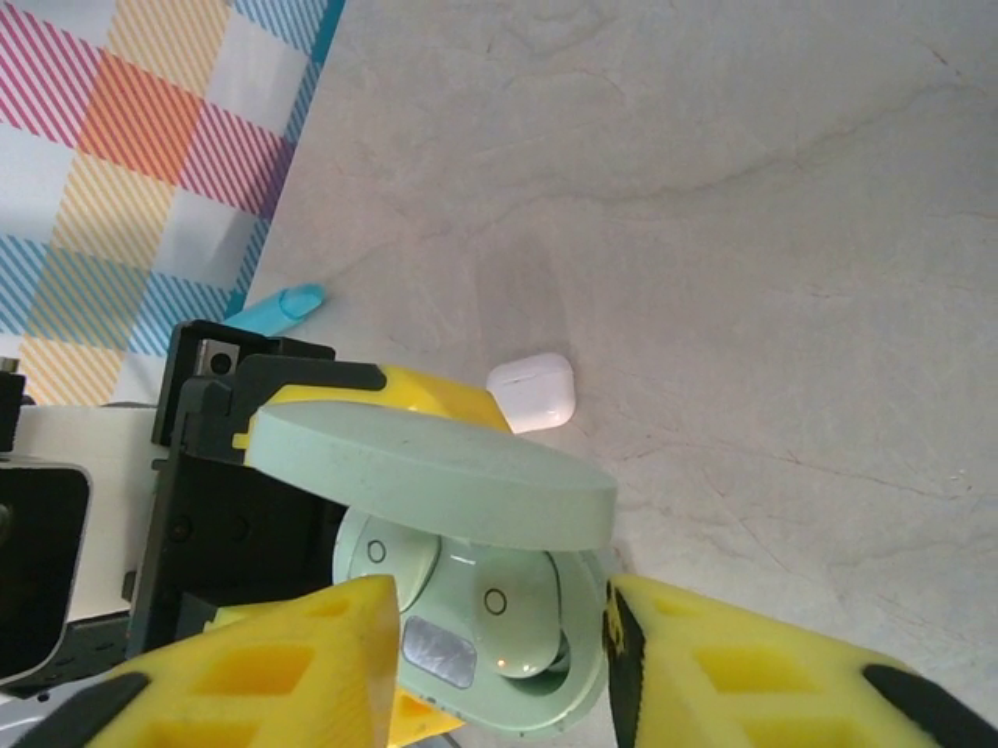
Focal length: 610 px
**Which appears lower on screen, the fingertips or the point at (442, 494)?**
The fingertips.

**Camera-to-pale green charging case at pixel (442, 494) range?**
71 millimeters.

